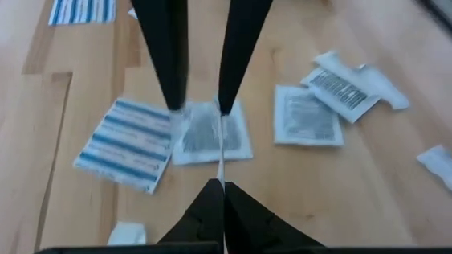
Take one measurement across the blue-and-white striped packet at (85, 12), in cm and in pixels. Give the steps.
Physical size ~ 6.3 cm
Opposite edges: (51, 12), (115, 12)
Size in the image = 115 - 51 = 64 px
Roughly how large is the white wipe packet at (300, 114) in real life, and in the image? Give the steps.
Physical size ~ 4.8 cm
Opposite edges: (275, 114), (337, 116)
Size in the image = sqrt((337 - 275)**2 + (116 - 114)**2) = 62 px
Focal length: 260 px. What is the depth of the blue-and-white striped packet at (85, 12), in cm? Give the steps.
Depth = focal length * physical size / size in the image = 260 * 6.3 / 64 = 25.6 cm
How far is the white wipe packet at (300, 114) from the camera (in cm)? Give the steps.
Depth = focal length * physical size / size in the image = 260 * 4.8 / 62 = 20.1 cm
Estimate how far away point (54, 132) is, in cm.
18.7
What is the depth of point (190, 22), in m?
0.256
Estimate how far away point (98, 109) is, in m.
0.199
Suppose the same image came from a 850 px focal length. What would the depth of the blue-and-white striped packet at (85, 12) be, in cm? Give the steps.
Depth = focal length * physical size / size in the image = 850 * 6.3 / 64 = 83.7 cm
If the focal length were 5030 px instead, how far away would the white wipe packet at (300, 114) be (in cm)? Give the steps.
Depth = focal length * physical size / size in the image = 5030 * 4.8 / 62 = 389.4 cm
